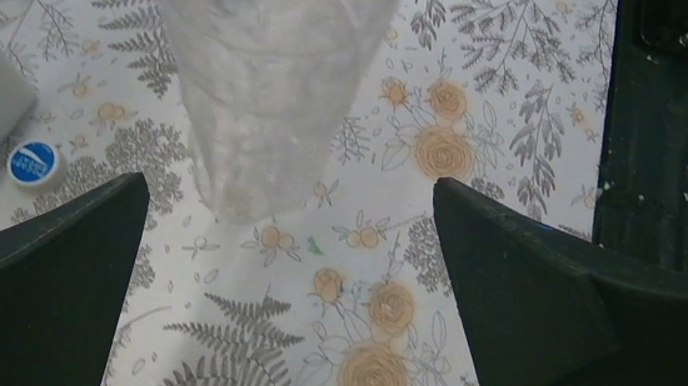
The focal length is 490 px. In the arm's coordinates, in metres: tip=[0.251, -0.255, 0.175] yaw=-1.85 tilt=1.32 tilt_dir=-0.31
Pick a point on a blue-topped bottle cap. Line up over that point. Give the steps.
Blue-topped bottle cap: pixel (34, 161)
Where the gripper would land: (263, 269)
Error right in the picture ≈ -0.135 m
Error up in the picture ≈ 0.055 m
Picture right, in the arm's axes = (cos(yaw), sin(yaw)) = (cos(-1.85), sin(-1.85)) = (-0.276, -0.961)
Picture up, in the arm's axes = (-sin(yaw), cos(yaw)) = (0.961, -0.276)
Move = error right * picture right + error up * picture up = -0.135 * (-0.276, -0.961) + 0.055 * (0.961, -0.276) = (0.090, 0.115) m
Goal = tip + move = (0.251, -0.255) + (0.090, 0.115) = (0.341, -0.140) m
Length of the move = sqrt(0.090^2 + 0.115^2) = 0.146 m
Already lined up (within 0.02 m)? 0.146 >= 0.02, so no
